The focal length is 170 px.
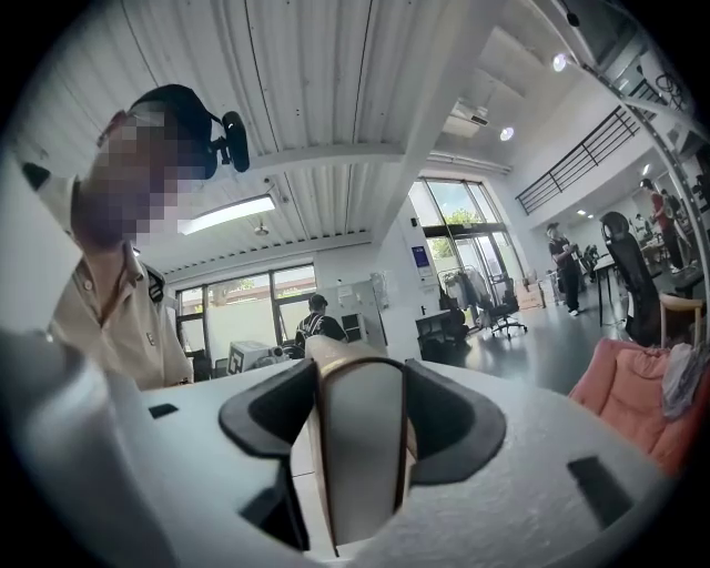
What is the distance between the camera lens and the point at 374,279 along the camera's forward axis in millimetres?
2853

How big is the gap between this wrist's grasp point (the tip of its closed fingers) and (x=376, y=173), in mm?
2211

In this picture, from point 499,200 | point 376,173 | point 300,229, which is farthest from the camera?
point 499,200

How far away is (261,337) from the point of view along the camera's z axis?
9.551 feet

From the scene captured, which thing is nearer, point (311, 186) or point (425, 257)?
point (311, 186)

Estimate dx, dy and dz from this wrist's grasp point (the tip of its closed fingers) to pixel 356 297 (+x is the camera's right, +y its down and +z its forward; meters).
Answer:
(0.052, 0.223, 2.447)

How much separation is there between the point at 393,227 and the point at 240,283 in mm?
3410

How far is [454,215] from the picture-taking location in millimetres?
3812

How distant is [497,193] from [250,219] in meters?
6.402

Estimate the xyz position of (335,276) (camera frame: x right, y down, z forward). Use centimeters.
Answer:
(-32.8, -5.5, 301.3)

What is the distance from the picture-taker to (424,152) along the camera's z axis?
4.325ft

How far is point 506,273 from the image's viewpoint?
346.9 centimetres

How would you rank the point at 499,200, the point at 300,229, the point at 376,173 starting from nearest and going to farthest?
the point at 376,173
the point at 300,229
the point at 499,200

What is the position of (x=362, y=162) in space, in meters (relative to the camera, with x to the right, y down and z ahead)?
(0.083, -1.143, 1.440)

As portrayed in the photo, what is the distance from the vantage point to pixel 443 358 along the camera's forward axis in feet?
7.149

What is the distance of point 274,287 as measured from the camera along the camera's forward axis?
3147mm

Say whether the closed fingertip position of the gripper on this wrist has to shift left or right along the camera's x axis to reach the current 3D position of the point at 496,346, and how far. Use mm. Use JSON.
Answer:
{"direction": "right", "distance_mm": 2075}

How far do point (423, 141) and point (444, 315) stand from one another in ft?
8.935

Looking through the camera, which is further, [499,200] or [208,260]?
[499,200]

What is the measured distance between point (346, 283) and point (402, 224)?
178.0 cm

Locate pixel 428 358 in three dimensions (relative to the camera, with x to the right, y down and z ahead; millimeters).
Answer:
(1101, 1161, 2212)

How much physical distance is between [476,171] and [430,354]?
5.428m

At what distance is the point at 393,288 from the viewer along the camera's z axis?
2.956 meters

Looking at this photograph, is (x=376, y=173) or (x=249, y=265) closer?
(x=376, y=173)

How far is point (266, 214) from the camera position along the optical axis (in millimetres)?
2115

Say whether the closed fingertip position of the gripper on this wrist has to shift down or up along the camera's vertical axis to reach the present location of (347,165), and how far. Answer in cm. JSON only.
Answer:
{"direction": "up", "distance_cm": 132.1}

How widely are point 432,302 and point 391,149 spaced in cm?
262.7
